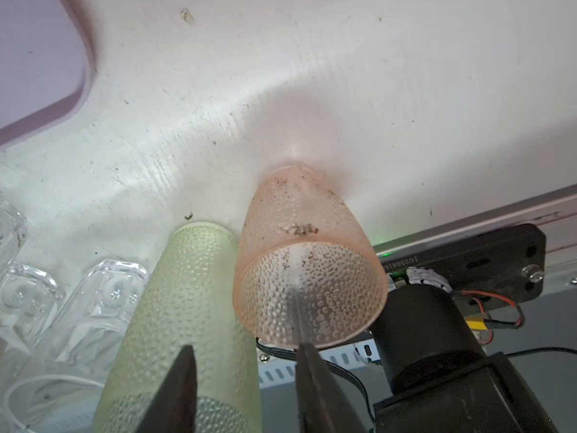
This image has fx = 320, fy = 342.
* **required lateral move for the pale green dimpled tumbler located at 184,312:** Left.
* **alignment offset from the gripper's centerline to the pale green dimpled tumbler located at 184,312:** Left: 3.2 cm, down: 4.3 cm.
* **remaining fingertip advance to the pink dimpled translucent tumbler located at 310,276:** 5.4 cm.
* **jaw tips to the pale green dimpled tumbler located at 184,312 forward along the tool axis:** 5.7 cm.
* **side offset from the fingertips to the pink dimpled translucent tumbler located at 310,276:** Right: 2.9 cm.
